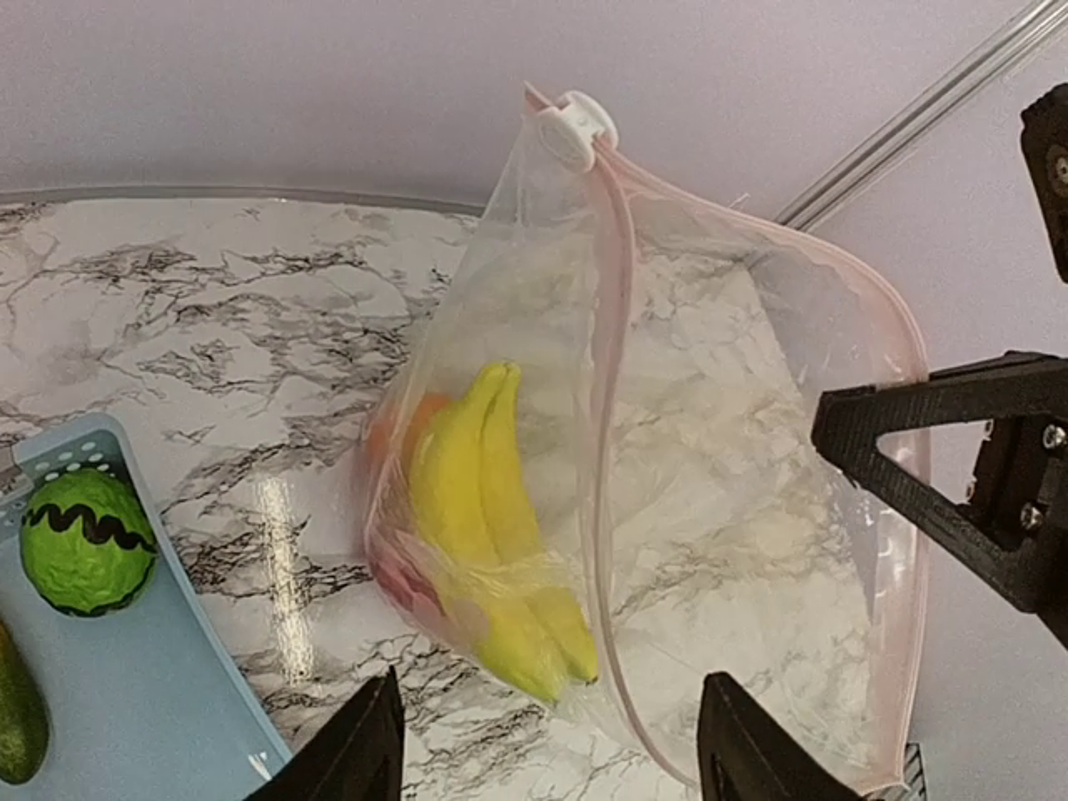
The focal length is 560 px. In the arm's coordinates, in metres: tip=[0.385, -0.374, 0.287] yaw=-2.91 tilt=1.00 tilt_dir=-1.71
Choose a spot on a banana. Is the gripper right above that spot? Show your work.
Banana: at (513, 646)
Going straight down, the gripper lands at: (335, 677)
Offset right in the image ≈ 0.056 m
Offset up in the image ≈ 0.020 m
Image right, in the arm's axes = (cos(yaw), sin(yaw)) = (cos(-2.91), sin(-2.91)) = (-0.973, -0.230)
Image up, in the arm's axes = (-sin(yaw), cos(yaw)) = (0.230, -0.973)
Move = offset right · image right + offset up · image up = 0.056 · (-0.973, -0.230) + 0.020 · (0.230, -0.973) = (-0.050, -0.032) m
New position = tip + move = (0.385, -0.374) + (-0.050, -0.032) = (0.335, -0.406) m
Distance to move = √((-0.050)² + (-0.032)²) = 0.059 m
Lined up (within 0.02 m)? 0.059 ≥ 0.02, so no
